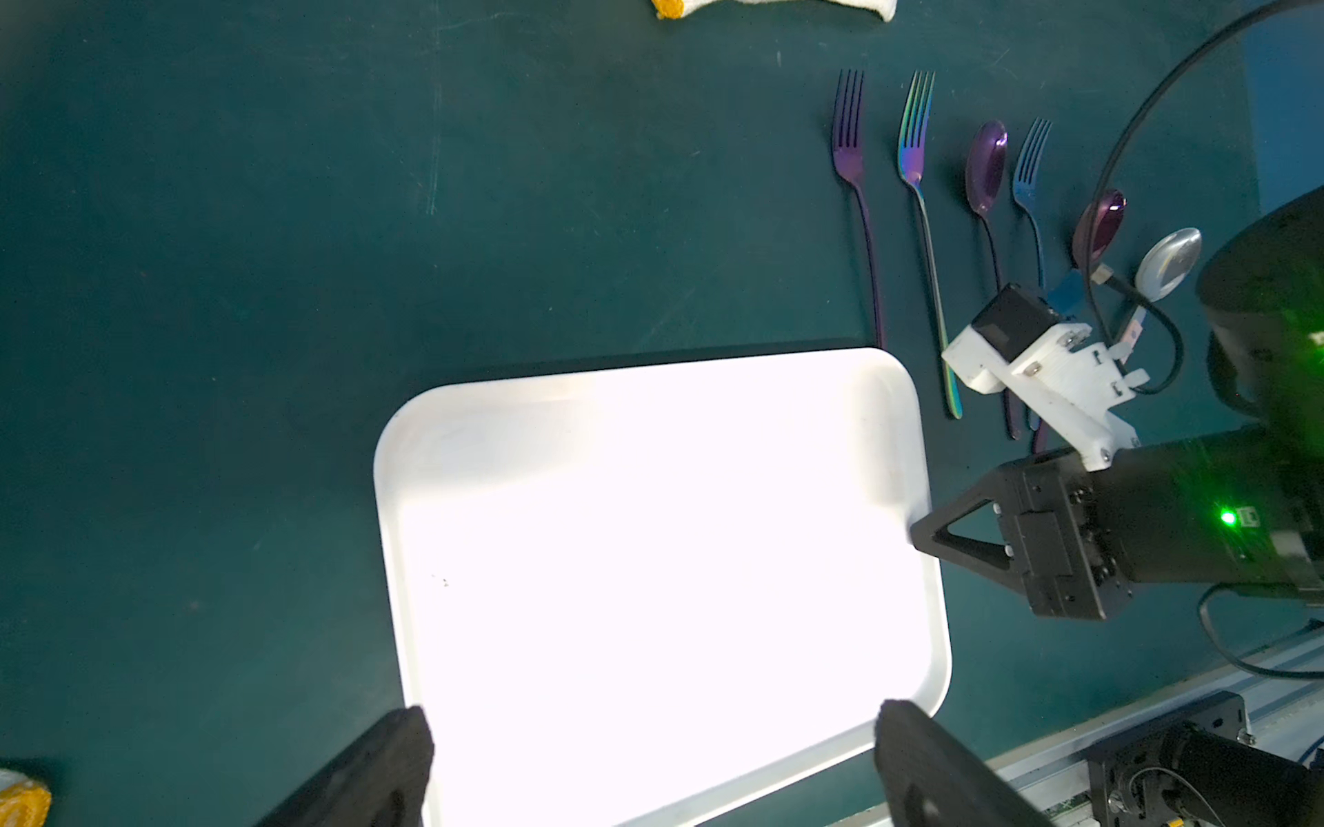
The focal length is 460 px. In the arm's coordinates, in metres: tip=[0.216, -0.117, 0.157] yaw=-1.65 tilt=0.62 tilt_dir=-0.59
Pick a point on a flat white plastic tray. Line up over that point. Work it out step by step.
Flat white plastic tray: pixel (645, 536)
Spot straight below the gripper: (557, 570)
Gap right in the picture ≈ 0.046 m
Gap up in the picture ≈ 0.014 m
Picture right, in the arm's axes = (cos(yaw), sin(yaw)) = (cos(-1.65), sin(-1.65)) = (-0.079, -0.997)
Picture up, in the arm's axes = (-sin(yaw), cos(yaw)) = (0.997, -0.079)
Move = gap right · picture right + gap up · picture up = 0.046 · (-0.079, -0.997) + 0.014 · (0.997, -0.079) = (0.010, -0.047) m
Target = tip + move = (0.216, -0.117) + (0.010, -0.047) = (0.226, -0.164) m
Distance to move = √(0.010² + (-0.047)²) = 0.048 m
Lined up before moving (within 0.02 m)? 0.048 ≥ 0.02, so no
